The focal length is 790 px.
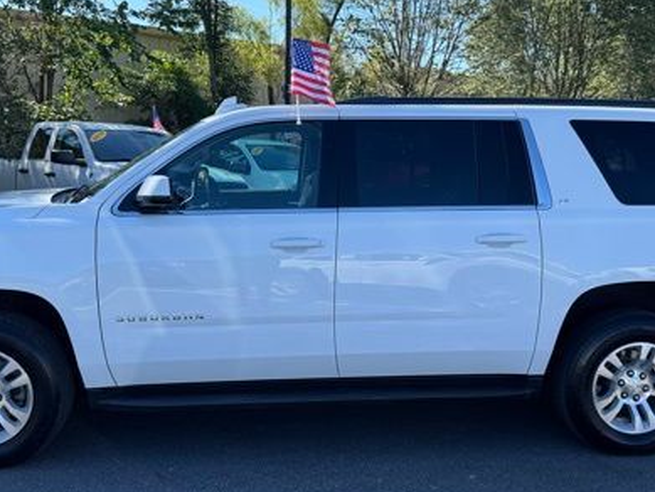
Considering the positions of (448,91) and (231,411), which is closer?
(231,411)

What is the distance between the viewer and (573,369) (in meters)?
4.31

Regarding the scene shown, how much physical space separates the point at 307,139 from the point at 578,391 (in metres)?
2.03

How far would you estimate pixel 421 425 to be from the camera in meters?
4.88

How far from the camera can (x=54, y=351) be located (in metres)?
4.09

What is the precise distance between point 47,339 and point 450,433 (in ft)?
7.78

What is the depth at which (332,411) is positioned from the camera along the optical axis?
16.8ft

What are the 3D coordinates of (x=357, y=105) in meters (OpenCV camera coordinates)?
(0.17, -0.78, 4.40)

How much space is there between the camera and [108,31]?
16.9 metres

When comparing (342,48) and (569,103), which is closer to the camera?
(569,103)

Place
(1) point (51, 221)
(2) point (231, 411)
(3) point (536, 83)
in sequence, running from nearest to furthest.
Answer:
(1) point (51, 221), (2) point (231, 411), (3) point (536, 83)

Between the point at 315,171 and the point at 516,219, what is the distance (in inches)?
43.3

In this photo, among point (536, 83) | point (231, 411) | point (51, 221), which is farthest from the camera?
point (536, 83)

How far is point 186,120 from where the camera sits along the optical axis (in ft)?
90.7

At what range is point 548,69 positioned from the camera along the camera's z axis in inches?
1113

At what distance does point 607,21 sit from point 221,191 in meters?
26.1

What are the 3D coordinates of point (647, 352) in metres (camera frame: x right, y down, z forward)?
(1.78, 0.60, 4.39)

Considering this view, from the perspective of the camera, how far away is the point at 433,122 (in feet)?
14.3

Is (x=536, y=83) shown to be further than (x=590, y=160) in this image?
Yes

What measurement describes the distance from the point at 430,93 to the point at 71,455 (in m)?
26.4

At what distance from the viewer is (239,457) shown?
436cm

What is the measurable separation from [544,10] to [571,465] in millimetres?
25717

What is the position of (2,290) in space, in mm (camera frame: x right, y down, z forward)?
(-1643, 226, 4017)
